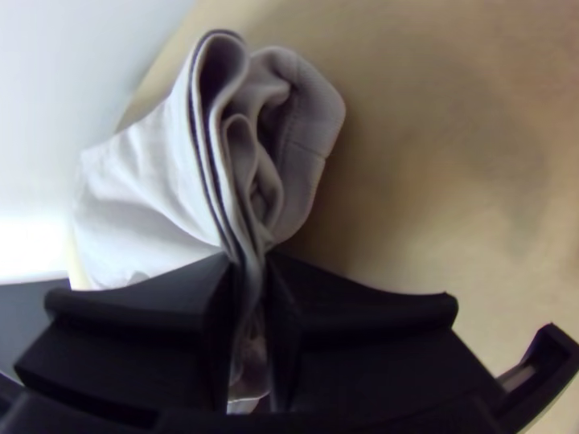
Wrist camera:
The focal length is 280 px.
Operator: From this vantage point, how far off is pixel x=383, y=250?
A: 0.047 metres B: 0.103 metres C: 0.021 metres D: 0.010 metres
Robot: B
Operator: Which is the far one, pixel x=118, y=265 or pixel x=288, y=283?
A: pixel x=288, y=283 B: pixel x=118, y=265
Robot: B
Operator: Find the real distance, not the image one, between pixel x=118, y=265 and pixel x=215, y=214.
A: 0.488 metres B: 0.961 metres C: 0.248 metres D: 0.126 metres
Robot: D
Operator: Is pixel x=188, y=197 farther from the camera than pixel x=24, y=98, or is it the other way around?
A: pixel x=24, y=98 B: pixel x=188, y=197
Robot: A
Operator: Does pixel x=215, y=214 sit beyond the 0.05 metres mark from the camera?
A: Yes B: No
Robot: A
Operator: What depth would a depth sensor at the camera report for pixel x=464, y=214?
A: 0.145 metres B: 0.257 metres C: 0.082 metres
Robot: C
